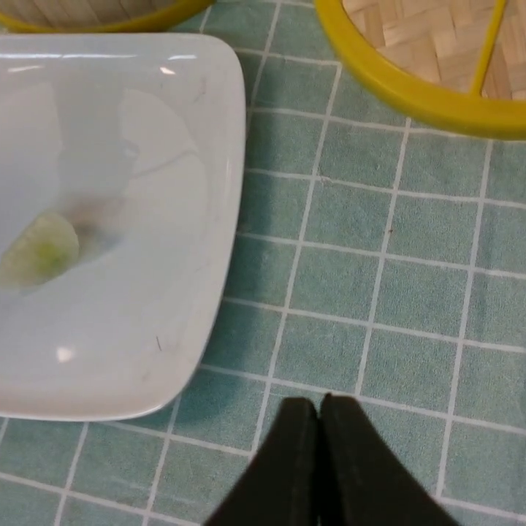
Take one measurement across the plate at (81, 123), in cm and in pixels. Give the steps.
Real size ≈ 24.0 cm
Opposite edges: (7, 416), (65, 35)
Size in the image = √((65 - 7)² + (416 - 35)²) = 385 px
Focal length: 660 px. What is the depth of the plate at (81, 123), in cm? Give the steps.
Depth = focal length · real size / size in the image = 660 · 24.0 / 385 = 41.1 cm
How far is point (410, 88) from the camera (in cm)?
37.4
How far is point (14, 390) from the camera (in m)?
0.38
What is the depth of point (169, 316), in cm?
37.4
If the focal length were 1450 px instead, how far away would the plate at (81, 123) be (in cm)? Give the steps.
Depth = focal length · real size / size in the image = 1450 · 24.0 / 385 = 90.4 cm
